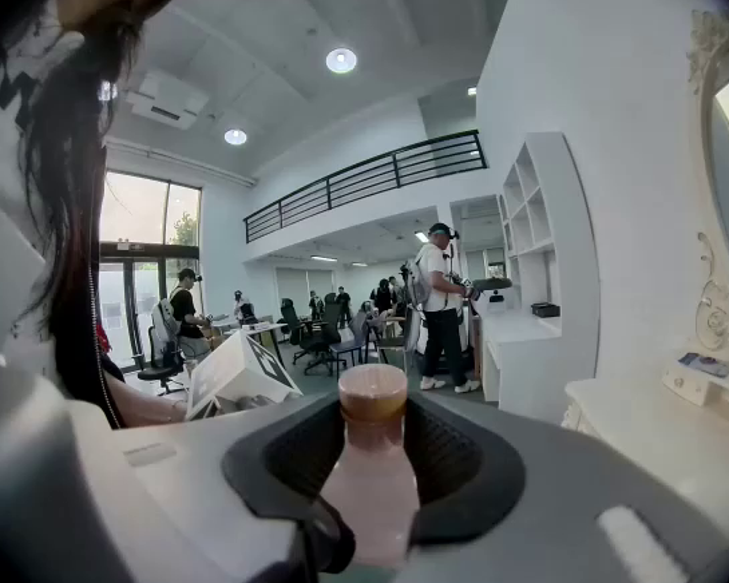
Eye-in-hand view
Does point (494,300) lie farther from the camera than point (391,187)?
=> No
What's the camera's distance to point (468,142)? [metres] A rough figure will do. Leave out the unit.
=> 2.9
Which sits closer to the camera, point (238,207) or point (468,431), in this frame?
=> point (468,431)
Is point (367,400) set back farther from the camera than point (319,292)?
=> No
